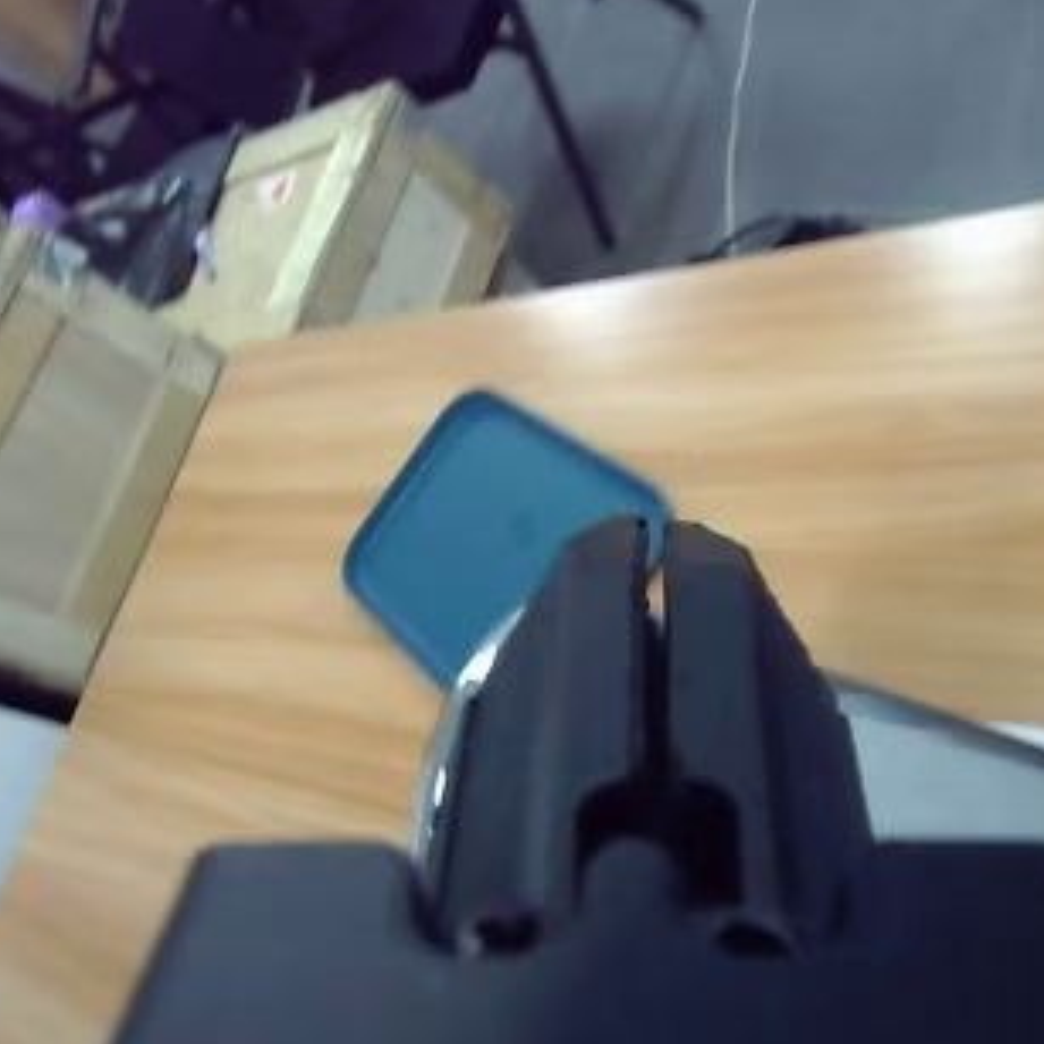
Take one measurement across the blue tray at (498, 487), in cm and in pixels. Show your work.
Actual span ≈ 17.0 cm
Edge pixels: (397, 637), (587, 447)
Apparent span = √((587 − 397)² + (637 − 447)²) = 269 px
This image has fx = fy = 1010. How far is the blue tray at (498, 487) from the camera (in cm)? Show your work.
Depth = focal length × actual span ÷ apparent span = 1010 × 17.0 ÷ 269 = 63.8 cm
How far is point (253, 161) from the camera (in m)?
1.82
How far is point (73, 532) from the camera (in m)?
1.21
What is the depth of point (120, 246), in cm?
205.4
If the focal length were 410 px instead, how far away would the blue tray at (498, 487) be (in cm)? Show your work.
Depth = focal length × actual span ÷ apparent span = 410 × 17.0 ÷ 269 = 25.9 cm
